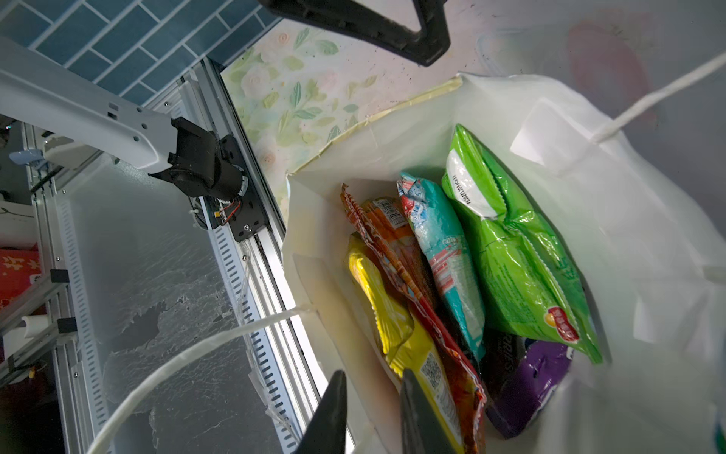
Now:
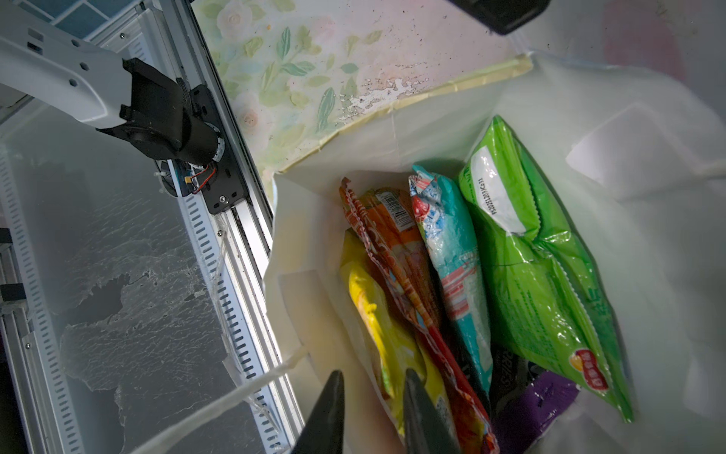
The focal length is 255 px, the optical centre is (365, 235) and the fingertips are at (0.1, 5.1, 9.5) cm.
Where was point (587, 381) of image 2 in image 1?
[561, 335]
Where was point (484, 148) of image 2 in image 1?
[453, 151]
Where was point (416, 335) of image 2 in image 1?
[408, 304]
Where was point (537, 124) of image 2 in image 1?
[488, 126]
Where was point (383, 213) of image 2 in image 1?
[379, 215]
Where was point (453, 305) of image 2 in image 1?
[440, 281]
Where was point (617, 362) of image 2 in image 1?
[585, 316]
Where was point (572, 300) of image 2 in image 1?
[541, 267]
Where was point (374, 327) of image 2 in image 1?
[369, 295]
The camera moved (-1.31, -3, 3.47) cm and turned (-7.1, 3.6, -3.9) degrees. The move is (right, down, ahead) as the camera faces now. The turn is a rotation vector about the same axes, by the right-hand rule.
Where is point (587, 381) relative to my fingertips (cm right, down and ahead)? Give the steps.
Same point in image 1: (561, 335)
Lens distortion: small
Corrected for the turn = (561, 335) rotated by (7.1, -3.6, 3.9) degrees = (524, 308)
Parallax in y = 308 - 381 = -73 px
Pixels from centre = 308 - 235 = 73 px
Depth = (focal length * move down - pixels from centre * move ahead) / parallax = (255 * (-3) - 73 * 3.47) / (-73) = (-765 - 253.31) / (-73) = -1018.31 / (-73) = 13.9 cm
Right of the camera ~ 12.1 cm
Down from the camera ~ 7.4 cm
Offset = (right, down, depth) - fingertips = (12.1, 7.4, 13.9) - (0.1, 5.1, 9.5) = (12.0, 2.3, 4.4) cm
Between the fingers? no
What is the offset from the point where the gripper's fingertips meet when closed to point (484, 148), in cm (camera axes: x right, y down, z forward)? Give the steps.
Same point in image 1: (453, 151)
Lens distortion: small
Corrected for the turn = (453, 151) rotated by (7.1, -3.6, 3.9) degrees = (446, 122)
Parallax in x = 446 - 484 = -38 px
Pixels from centre = 446 - 365 = 81 px
Depth = (focal length * move right - pixels from centre * move ahead) / parallax = (255 * (-1.31) - 81 * 3.47) / (-38) = (-334.05 - 281.07) / (-38) = -615.12 / (-38) = 16.2 cm
Right of the camera ~ 7.5 cm
Down from the camera ~ -5.1 cm
Offset = (right, down, depth) - fingertips = (7.5, -5.1, 16.2) - (0.1, 5.1, 9.5) = (7.4, -10.2, 6.7) cm
Between the fingers? no
